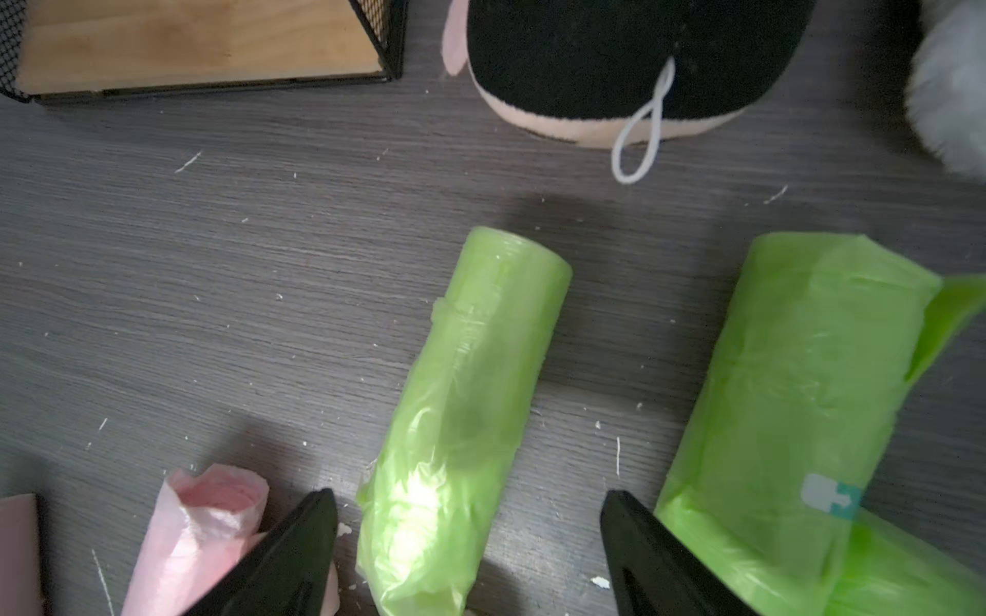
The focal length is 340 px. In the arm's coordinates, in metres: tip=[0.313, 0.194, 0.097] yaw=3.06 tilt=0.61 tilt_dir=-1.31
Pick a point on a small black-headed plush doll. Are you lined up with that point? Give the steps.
Small black-headed plush doll: pixel (580, 67)
Where the gripper would land if lowered straight down: (502, 459)
Offset right in the image: about 0.031 m
Offset up in the image: about 0.122 m
Image right, in the arm's axes = (cos(yaw), sin(yaw)) = (cos(3.06), sin(3.06)) = (-0.997, 0.082)
Image up, in the arm's axes = (-sin(yaw), cos(yaw)) = (-0.082, -0.997)
Move = offset right * image right + offset up * image up = 0.031 * (-0.997, 0.082) + 0.122 * (-0.082, -0.997) = (-0.041, -0.119) m
Goal = tip + move = (0.313, 0.194) + (-0.041, -0.119) = (0.272, 0.075) m
Distance to move = sqrt((-0.041)^2 + (-0.119)^2) = 0.126 m
Lined up (within 0.02 m)? 0.126 >= 0.02, so no
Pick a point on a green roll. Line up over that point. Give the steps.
Green roll: pixel (429, 497)
Where the gripper would land if lowered straight down: (502, 459)
Offset right in the image: about -0.026 m
Offset up in the image: about -0.012 m
Image right, in the arm's axes = (cos(yaw), sin(yaw)) = (cos(3.06), sin(3.06)) = (-0.997, 0.082)
Image up, in the arm's axes = (-sin(yaw), cos(yaw)) = (-0.082, -0.997)
Move = offset right * image right + offset up * image up = -0.026 * (-0.997, 0.082) + (-0.012) * (-0.082, -0.997) = (0.027, 0.010) m
Goal = tip + move = (0.313, 0.194) + (0.027, 0.010) = (0.340, 0.204) m
Distance to move = sqrt(0.027^2 + 0.010^2) = 0.029 m
Lined up to begin with (within 0.02 m)? 0.029 >= 0.02, so no
